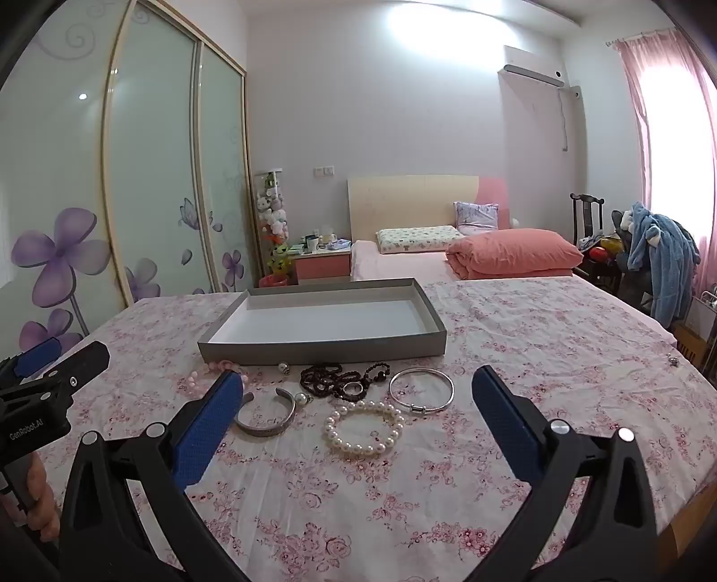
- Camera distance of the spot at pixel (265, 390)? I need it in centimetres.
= 28.4
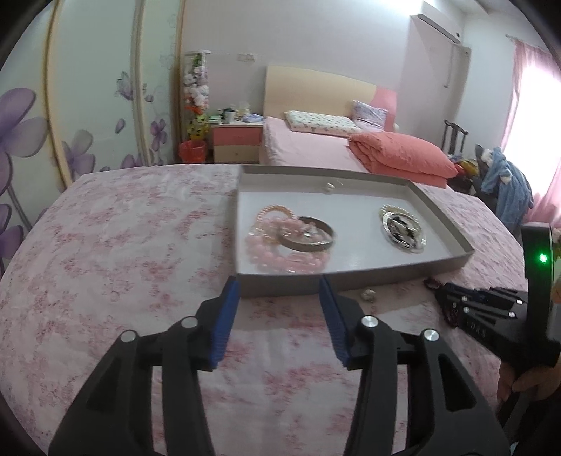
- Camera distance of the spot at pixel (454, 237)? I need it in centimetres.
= 25.6
